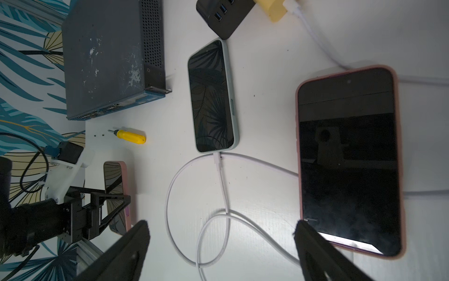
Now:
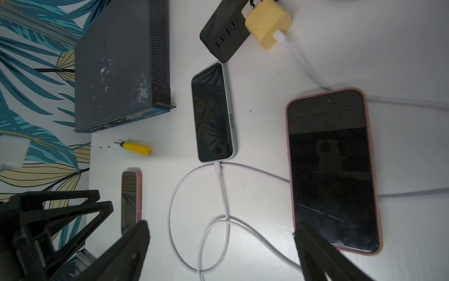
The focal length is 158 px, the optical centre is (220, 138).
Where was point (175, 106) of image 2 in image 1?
[170, 91]
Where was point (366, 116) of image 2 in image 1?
[395, 100]
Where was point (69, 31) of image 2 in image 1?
[54, 8]
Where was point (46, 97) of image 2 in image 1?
[35, 82]
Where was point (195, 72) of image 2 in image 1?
[192, 52]
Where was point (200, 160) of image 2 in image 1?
[199, 150]
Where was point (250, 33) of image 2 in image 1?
[255, 2]
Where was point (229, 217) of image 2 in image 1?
[229, 211]
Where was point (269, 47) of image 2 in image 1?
[278, 18]
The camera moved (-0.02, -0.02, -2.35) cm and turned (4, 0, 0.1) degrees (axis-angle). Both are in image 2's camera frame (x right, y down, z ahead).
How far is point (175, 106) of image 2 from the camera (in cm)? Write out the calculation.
In image 1: (170, 91)
Lens distortion: small
With the camera's turn undone = (170, 91) rotated by (-4, 0, -0.1) degrees = (171, 103)
Parallax in x = 171 - 175 = -4 px, too small to triangulate
Depth by eye ≈ 32.0 cm
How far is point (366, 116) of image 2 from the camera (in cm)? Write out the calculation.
In image 1: (395, 100)
Lens distortion: small
With the camera's turn undone = (395, 100) rotated by (-4, 0, -0.1) degrees = (392, 111)
Parallax in x = 392 - 366 = 26 px
Pixels from centre = 392 - 220 = 172 px
Depth = (focal length × move right - pixels from centre × move ahead) / parallax = (158 × (-0.02) - 172 × (-2.35)) / 26 = (-3.16 - (-404.2)) / 26 = 401.04 / 26 = 15.4 cm
